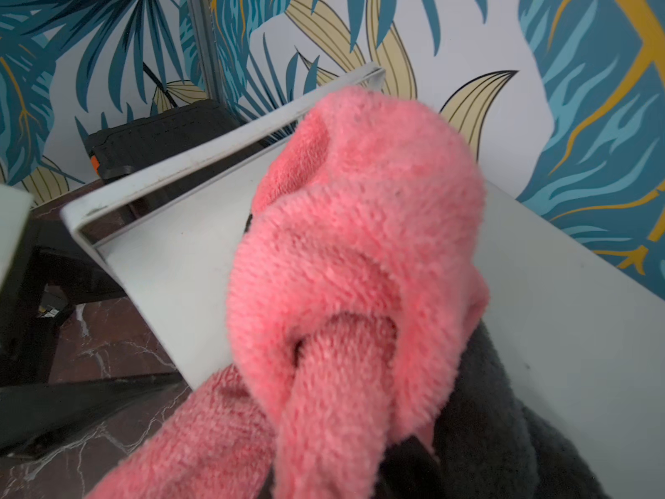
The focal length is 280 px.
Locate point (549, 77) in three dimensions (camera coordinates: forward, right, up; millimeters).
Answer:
(299, 226, 168)

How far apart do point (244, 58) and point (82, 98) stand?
314 millimetres

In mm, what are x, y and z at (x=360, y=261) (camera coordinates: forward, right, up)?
(62, 6, -2)

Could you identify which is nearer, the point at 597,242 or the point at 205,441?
the point at 205,441

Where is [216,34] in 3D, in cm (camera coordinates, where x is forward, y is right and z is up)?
(58.7, -25.1, 43.2)

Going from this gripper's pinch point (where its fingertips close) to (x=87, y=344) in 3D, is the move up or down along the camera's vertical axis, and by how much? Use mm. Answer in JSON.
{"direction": "down", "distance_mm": 82}

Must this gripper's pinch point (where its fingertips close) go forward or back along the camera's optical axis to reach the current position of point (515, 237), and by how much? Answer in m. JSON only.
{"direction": "forward", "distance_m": 0.077}

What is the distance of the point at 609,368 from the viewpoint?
14.0 centimetres

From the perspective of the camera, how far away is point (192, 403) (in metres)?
0.082

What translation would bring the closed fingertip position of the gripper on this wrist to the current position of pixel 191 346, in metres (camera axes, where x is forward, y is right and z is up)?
(0.014, -0.053, 0.013)

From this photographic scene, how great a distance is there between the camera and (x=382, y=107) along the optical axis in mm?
82

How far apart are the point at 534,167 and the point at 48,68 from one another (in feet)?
2.468

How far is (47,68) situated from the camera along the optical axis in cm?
44.1

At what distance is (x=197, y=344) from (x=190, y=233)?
0.052 m

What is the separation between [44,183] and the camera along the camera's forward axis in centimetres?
53.4

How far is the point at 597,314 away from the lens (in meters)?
0.154

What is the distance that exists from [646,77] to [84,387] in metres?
0.462

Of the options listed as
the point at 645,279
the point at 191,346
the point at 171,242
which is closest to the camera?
the point at 191,346

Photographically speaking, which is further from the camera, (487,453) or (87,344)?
(87,344)

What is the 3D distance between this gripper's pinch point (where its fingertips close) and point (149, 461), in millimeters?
50

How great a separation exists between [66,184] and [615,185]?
90.7 centimetres

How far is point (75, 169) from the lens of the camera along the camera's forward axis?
0.562 meters

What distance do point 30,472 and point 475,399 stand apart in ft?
1.704

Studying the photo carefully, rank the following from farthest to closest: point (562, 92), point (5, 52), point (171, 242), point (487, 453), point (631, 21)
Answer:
1. point (5, 52)
2. point (562, 92)
3. point (631, 21)
4. point (171, 242)
5. point (487, 453)

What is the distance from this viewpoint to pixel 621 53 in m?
0.261

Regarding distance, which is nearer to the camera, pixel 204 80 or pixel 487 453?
pixel 487 453

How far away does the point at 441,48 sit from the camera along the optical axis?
344mm
